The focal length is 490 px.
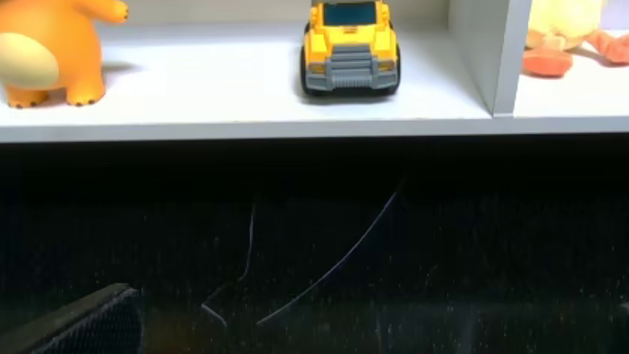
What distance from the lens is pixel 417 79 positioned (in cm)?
33.3

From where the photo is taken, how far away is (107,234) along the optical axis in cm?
37.0

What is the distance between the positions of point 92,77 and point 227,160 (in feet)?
0.466

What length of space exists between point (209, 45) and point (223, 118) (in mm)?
134

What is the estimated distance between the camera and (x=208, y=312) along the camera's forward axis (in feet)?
0.977

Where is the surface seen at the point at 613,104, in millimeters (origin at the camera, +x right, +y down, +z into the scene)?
(182, -44, 284)

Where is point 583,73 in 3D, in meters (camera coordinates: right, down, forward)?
(0.186, -0.072, 0.323)

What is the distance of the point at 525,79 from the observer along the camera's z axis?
1.053 ft

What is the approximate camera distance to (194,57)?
0.390 meters

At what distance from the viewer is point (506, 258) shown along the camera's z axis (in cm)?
31.5

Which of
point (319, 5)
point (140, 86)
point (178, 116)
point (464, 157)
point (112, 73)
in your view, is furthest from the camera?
point (464, 157)

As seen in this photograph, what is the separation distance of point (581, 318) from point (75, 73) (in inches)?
13.48

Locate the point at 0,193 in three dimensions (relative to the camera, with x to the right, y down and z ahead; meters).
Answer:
(-0.262, 0.014, 0.425)

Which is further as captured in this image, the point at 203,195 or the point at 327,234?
the point at 203,195

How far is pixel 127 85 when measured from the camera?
13.96 inches

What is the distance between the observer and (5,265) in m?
0.349

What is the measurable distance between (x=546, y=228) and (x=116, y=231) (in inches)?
12.33

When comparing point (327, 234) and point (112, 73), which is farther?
point (112, 73)

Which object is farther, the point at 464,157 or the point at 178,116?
the point at 464,157

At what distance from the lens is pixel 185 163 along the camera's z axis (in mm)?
445

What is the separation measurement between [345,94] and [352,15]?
5.1 cm

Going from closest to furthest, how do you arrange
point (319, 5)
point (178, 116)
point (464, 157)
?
point (319, 5), point (178, 116), point (464, 157)

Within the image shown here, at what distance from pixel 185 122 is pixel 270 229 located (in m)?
0.102
